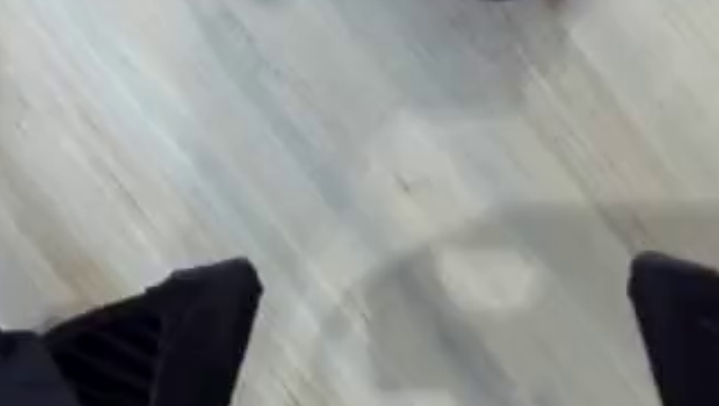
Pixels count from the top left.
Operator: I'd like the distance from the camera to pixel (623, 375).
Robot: 17.2 inches.
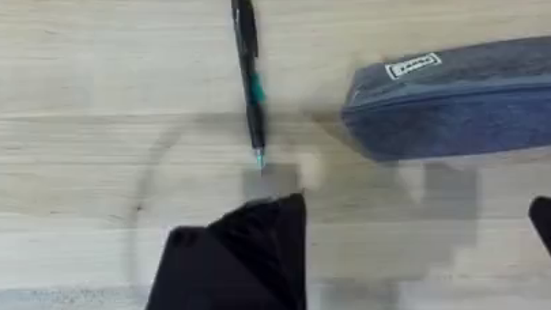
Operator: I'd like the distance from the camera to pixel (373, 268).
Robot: 15.8 inches.
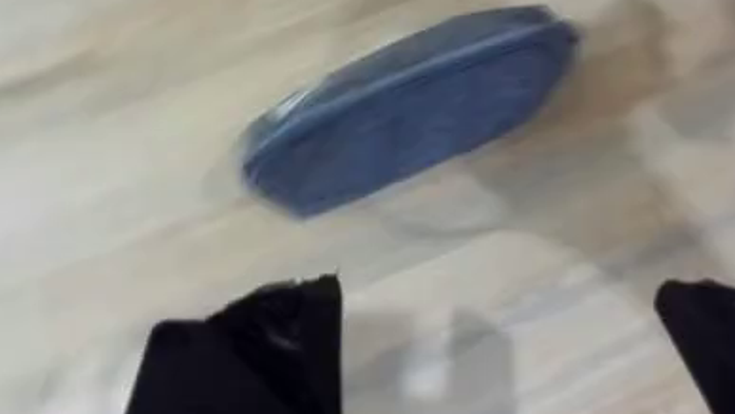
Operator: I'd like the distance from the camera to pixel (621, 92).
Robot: 21.0 inches.
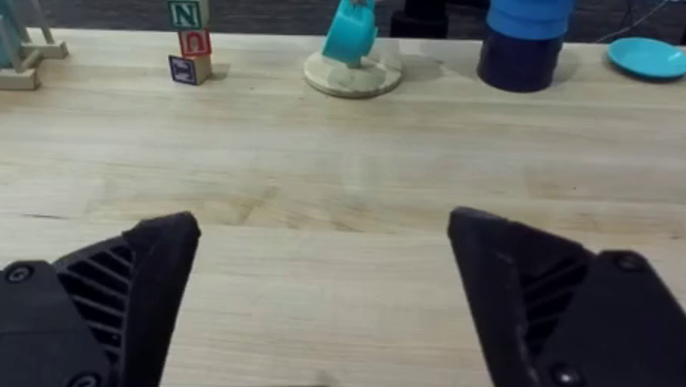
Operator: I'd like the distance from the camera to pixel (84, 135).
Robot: 19.1 inches.
